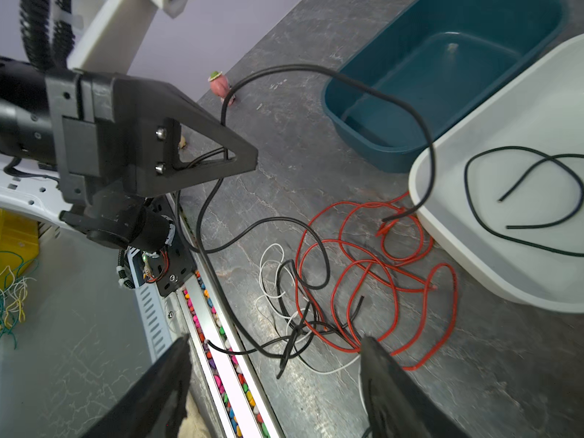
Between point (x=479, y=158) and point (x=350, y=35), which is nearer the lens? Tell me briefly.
Depth-wise, of point (x=350, y=35) and point (x=479, y=158), the nearer is point (x=479, y=158).
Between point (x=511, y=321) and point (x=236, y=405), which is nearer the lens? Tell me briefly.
Depth-wise, of point (x=236, y=405) and point (x=511, y=321), the nearer is point (x=511, y=321).
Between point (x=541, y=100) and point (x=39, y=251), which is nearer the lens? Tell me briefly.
Depth-wise, of point (x=39, y=251) and point (x=541, y=100), the nearer is point (x=541, y=100).
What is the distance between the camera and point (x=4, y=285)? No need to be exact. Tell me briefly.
The range from the camera to point (x=4, y=285) is 51 centimeters.
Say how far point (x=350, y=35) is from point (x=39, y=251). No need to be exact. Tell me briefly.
From point (x=350, y=35) to point (x=39, y=251) it is 82 centimeters.
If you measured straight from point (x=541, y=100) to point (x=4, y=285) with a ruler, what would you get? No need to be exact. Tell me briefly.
From point (x=541, y=100) to point (x=4, y=285) it is 99 centimeters.
